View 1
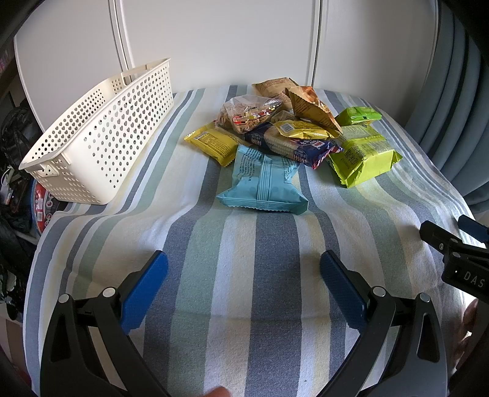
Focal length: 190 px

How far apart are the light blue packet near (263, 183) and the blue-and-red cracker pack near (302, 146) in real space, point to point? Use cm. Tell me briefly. Around 6.9 cm, point to point.
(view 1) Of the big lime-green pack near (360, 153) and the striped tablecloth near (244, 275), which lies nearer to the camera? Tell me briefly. The striped tablecloth is nearer the lens.
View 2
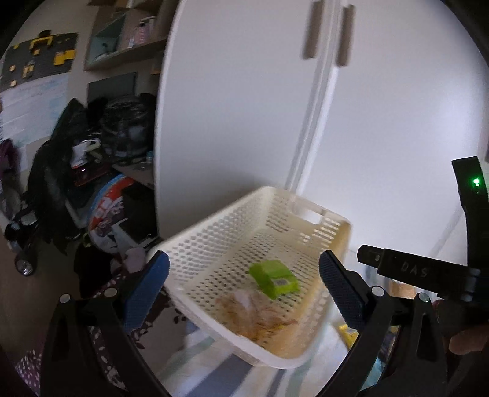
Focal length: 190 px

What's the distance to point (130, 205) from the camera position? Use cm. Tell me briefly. Point (130, 205) sits about 74.5 cm away.
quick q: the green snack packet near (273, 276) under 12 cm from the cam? no
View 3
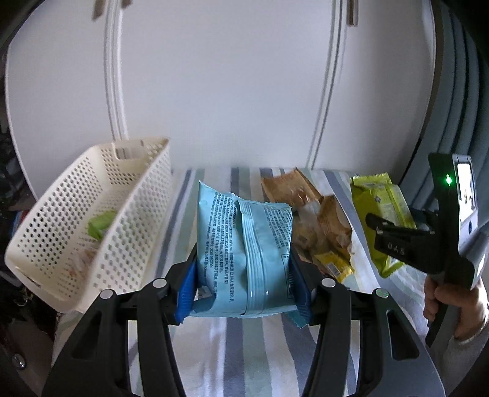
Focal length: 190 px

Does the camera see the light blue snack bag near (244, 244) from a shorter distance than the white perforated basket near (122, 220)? yes
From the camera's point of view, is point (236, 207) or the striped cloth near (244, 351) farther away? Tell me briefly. The striped cloth near (244, 351), by depth.
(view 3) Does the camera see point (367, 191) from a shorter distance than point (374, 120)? yes
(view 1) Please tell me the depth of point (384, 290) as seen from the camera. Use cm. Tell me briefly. I'd say 6.1 cm.
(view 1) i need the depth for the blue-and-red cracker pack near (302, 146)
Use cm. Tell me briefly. Somewhere near 19.8 cm.
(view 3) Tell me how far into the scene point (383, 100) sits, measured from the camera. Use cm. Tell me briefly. Looks like 33.6 cm.
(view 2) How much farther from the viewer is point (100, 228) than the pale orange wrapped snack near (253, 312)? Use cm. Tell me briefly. 54.1 cm more distance.
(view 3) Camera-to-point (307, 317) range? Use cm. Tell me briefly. Roughly 6.4 cm.
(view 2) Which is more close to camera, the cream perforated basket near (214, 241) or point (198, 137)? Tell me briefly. Closer: the cream perforated basket near (214, 241)
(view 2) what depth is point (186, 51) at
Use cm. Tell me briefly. Depth: 37.4 cm.
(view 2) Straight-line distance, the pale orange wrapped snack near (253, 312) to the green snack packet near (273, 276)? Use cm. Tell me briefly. I get 7.2 cm.
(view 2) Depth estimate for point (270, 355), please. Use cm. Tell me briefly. Looks like 11.3 cm.
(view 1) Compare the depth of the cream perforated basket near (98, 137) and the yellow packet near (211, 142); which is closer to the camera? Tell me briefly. The cream perforated basket is the nearer one.
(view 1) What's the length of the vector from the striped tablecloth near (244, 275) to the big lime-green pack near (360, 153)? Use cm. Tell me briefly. About 19.2 cm, straight-line.
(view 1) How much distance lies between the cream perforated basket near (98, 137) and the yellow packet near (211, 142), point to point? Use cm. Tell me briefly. Roughly 14.9 cm in a straight line.
